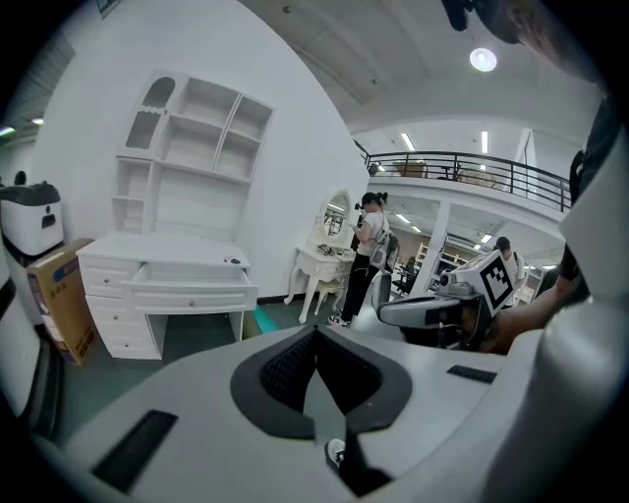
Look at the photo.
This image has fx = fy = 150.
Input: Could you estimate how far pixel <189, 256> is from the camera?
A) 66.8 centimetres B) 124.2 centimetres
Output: A
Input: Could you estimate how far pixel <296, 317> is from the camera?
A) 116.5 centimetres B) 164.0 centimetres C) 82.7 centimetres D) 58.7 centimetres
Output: B
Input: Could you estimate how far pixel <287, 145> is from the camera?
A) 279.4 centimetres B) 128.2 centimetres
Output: B
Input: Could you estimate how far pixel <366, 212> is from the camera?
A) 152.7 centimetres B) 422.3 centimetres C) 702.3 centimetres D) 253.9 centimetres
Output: A
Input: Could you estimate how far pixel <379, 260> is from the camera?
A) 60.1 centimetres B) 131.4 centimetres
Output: B
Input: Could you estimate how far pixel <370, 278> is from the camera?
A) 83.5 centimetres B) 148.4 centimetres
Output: B
